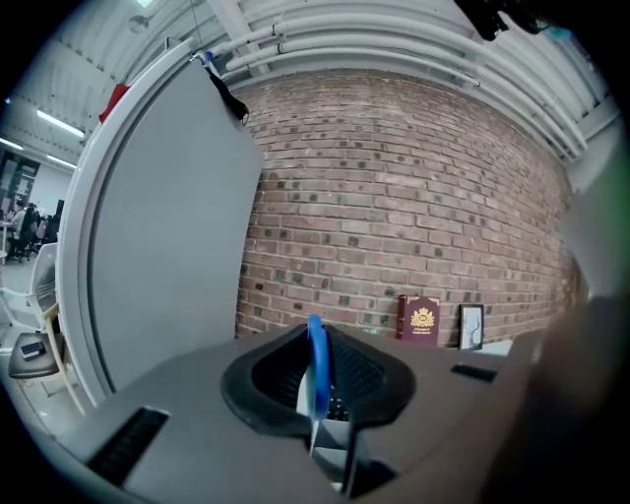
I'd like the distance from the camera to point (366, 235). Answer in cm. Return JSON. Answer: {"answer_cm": 57.7}
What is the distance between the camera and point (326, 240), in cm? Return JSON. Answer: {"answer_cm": 60.3}
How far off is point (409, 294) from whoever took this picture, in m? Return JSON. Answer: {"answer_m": 0.524}
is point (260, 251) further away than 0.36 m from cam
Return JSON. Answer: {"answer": true}
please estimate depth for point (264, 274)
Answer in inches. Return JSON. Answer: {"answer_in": 25.1}
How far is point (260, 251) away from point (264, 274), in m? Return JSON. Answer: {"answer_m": 0.104}
